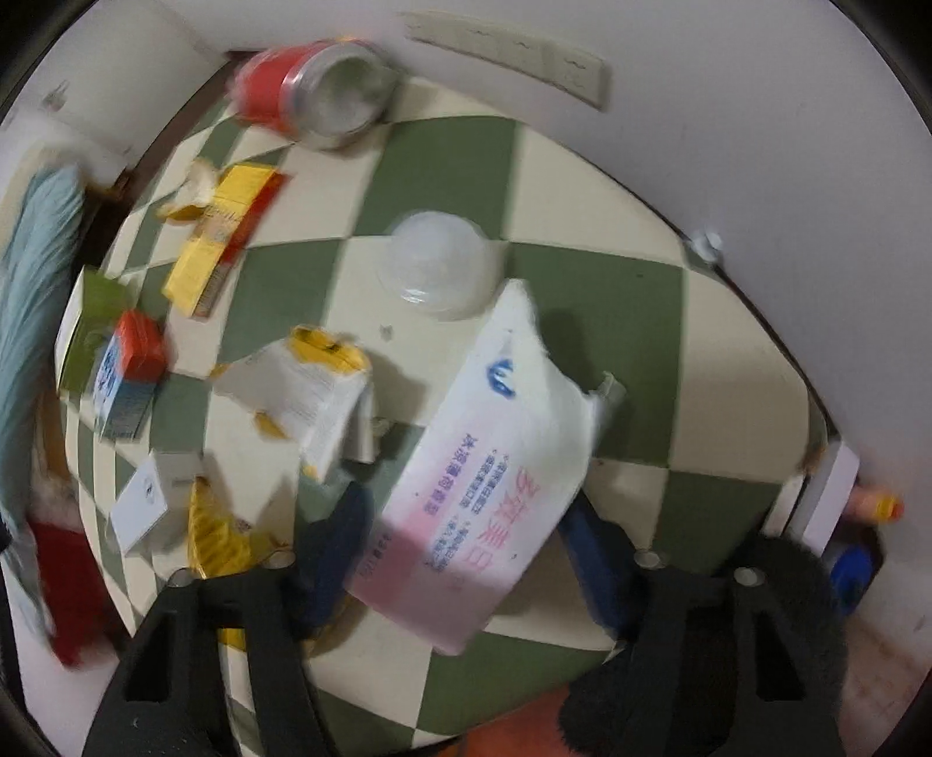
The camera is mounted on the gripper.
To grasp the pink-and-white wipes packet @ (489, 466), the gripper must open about 4.7 centimetres.
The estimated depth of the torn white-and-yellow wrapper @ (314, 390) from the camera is 13.7 centimetres.
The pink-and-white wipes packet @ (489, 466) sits 9.8 centimetres from the camera.
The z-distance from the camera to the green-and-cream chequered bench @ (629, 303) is 12.9 centimetres.
